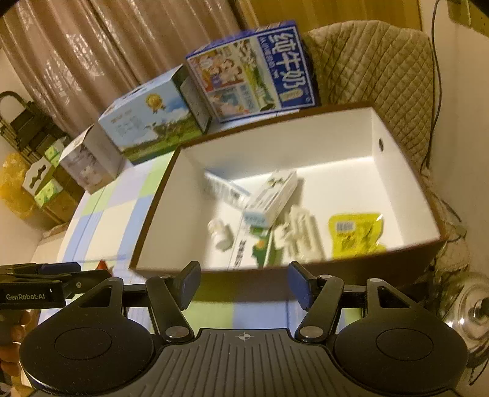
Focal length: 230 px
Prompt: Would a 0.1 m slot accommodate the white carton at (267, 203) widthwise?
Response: yes

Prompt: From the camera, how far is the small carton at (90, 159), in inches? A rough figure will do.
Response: about 23 in

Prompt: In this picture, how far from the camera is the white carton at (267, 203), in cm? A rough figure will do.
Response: about 31 cm

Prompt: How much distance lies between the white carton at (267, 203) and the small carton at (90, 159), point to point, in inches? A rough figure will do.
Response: about 24 in

